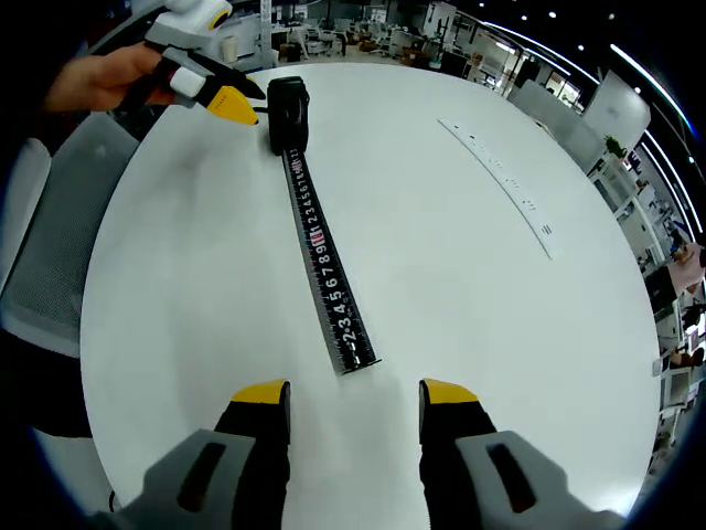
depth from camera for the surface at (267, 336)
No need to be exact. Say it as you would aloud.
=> Fifteen centimetres.
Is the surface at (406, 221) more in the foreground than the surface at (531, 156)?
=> Yes.
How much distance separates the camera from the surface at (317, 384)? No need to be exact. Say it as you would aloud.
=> Fourteen centimetres.
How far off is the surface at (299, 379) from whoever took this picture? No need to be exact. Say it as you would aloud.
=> Fourteen centimetres.
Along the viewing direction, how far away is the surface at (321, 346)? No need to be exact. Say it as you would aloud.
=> Fifteen centimetres.
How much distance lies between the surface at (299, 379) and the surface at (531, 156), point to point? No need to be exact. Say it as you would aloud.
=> Fifty-six centimetres.
